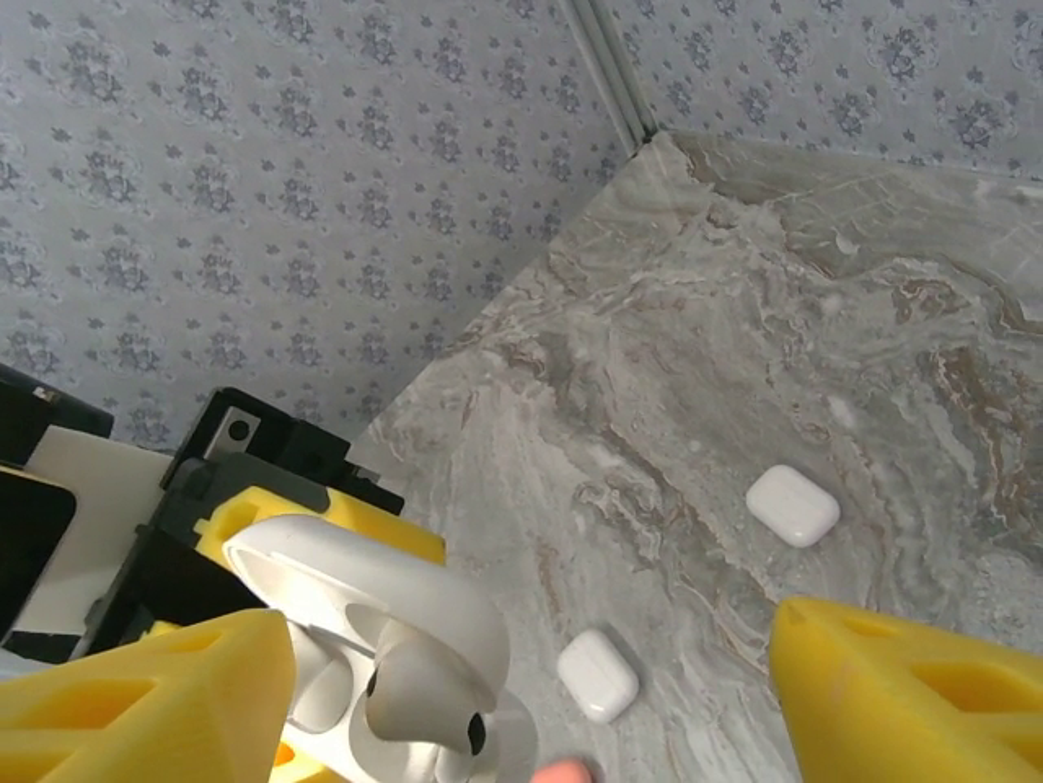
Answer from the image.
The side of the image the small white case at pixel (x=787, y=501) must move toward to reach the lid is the left.
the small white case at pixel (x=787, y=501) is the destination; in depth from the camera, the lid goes farther
